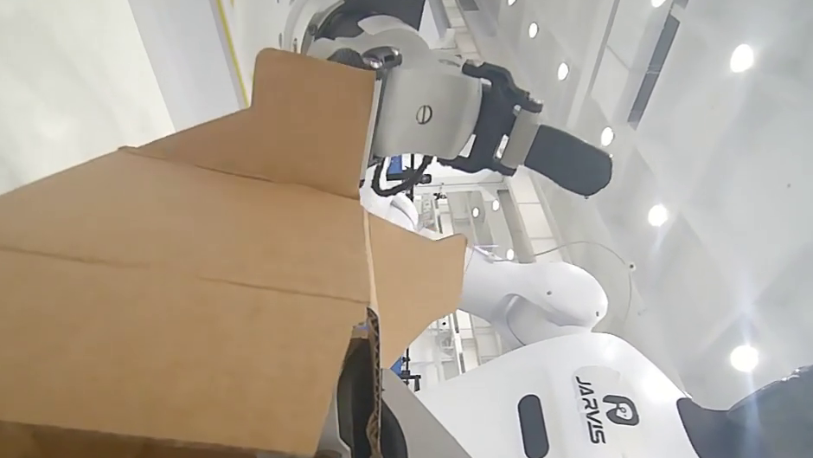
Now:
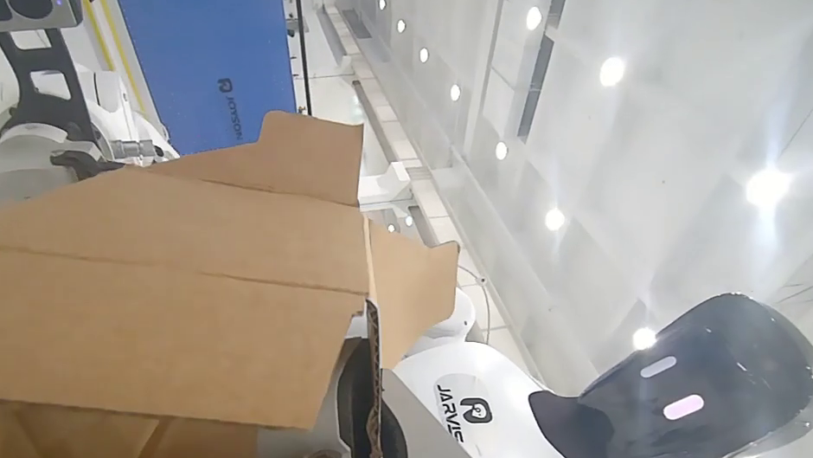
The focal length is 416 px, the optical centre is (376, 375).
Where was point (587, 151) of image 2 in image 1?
[705, 143]
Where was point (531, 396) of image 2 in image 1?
[679, 402]
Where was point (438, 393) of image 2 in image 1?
[577, 386]
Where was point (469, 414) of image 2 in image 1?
[612, 413]
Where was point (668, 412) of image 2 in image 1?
out of view
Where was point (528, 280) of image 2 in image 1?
[617, 280]
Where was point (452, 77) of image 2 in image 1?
[561, 55]
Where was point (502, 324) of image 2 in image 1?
hidden
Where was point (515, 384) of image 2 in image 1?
[658, 387]
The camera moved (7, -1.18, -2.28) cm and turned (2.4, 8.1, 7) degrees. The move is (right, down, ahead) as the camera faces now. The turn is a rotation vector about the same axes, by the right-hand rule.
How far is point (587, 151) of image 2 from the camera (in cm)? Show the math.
In image 1: (705, 143)
Lens distortion: too large to triangulate
Estimated depth ≈ 413.0 cm
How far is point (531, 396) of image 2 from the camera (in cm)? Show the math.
In image 1: (679, 402)
Lens distortion: too large to triangulate
Estimated depth ≈ 47.2 cm
